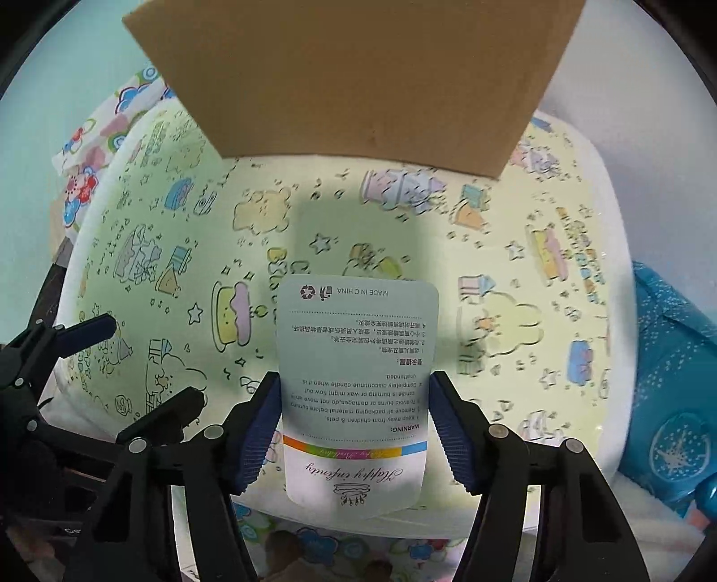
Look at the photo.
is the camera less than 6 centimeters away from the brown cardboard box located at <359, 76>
nope
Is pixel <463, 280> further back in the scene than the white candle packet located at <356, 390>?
yep
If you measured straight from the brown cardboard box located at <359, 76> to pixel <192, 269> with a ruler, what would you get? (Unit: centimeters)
16.6 centimeters
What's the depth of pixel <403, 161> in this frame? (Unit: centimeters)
17.9 centimeters
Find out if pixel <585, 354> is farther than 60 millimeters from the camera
yep
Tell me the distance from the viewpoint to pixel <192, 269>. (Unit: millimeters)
170 millimeters
